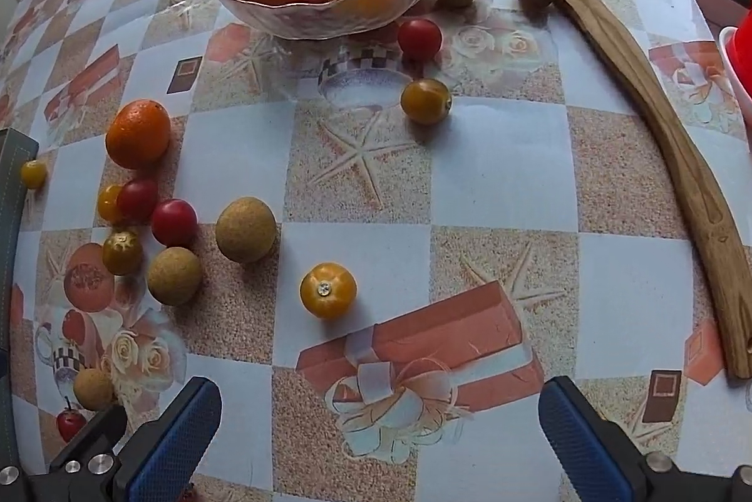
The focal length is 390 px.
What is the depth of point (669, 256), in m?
0.143
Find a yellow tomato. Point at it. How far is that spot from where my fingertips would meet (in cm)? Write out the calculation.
Where the fingertips would meet: pixel (381, 378), depth ≈ 12.9 cm
Yellow tomato: pixel (327, 289), depth ≈ 14.2 cm
Ahead = object depth − fingertip depth = 14.2 − 12.9 = 1.3 cm
Right of the fingertips ≈ -2.0 cm
Down from the fingertips ≈ -3.0 cm
Distance = √(ahead² + right² + down²) = √(1.3² + (-2.0)² + (-3.0)²) = 3.8 cm
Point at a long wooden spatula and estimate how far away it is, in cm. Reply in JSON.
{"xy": [627, 57], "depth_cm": 14.3}
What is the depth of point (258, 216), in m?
0.148
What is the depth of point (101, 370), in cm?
16.6
